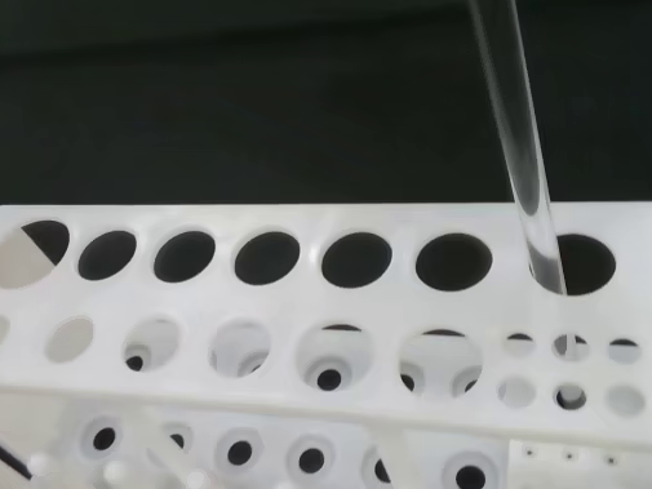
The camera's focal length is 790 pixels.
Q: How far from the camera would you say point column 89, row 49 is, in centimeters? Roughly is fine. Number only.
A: 49
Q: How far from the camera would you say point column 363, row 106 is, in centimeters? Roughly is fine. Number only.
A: 40
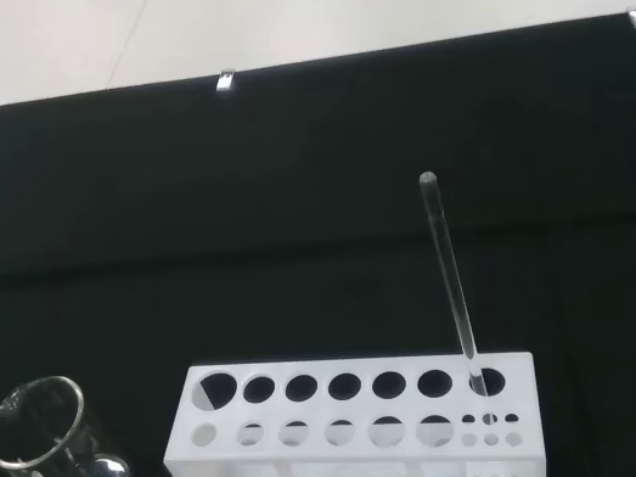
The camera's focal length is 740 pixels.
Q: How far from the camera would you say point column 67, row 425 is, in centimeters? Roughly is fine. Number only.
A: 53
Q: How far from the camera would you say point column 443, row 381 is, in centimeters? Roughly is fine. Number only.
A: 47
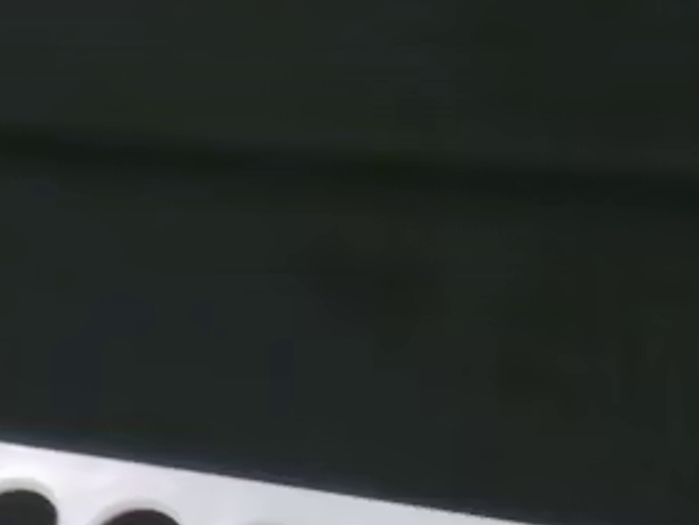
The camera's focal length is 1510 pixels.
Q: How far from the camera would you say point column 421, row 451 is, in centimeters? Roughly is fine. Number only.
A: 44
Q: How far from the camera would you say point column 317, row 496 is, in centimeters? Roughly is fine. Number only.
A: 32
